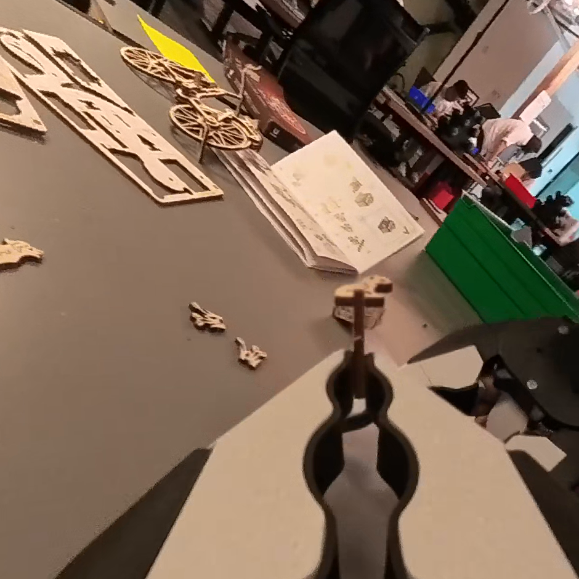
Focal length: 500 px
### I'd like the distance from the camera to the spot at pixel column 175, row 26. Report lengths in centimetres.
~427.1 cm

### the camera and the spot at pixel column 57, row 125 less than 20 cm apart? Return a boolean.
false

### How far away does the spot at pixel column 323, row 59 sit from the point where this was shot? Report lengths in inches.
~93.5 in

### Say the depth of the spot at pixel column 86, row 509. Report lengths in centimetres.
~16.8 cm

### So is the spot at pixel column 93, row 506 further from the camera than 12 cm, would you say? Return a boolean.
true

